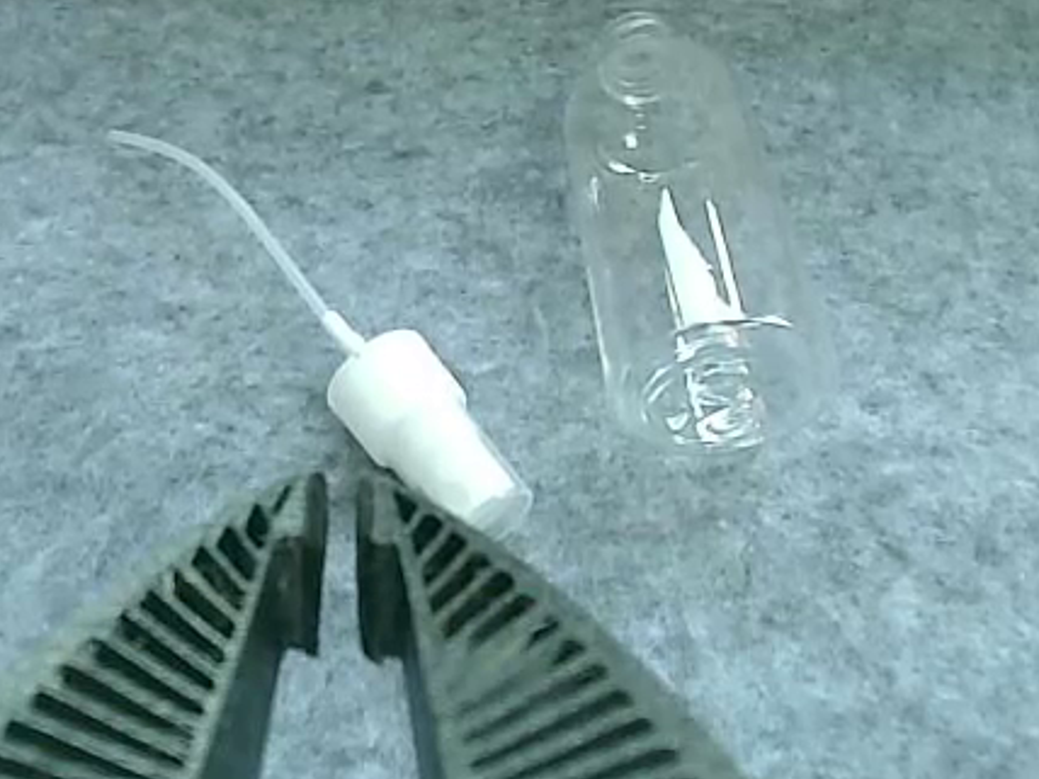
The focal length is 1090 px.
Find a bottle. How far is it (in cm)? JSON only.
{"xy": [714, 362], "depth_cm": 23.1}
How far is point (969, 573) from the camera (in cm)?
20.0
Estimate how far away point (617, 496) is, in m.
0.21
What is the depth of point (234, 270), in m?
0.25
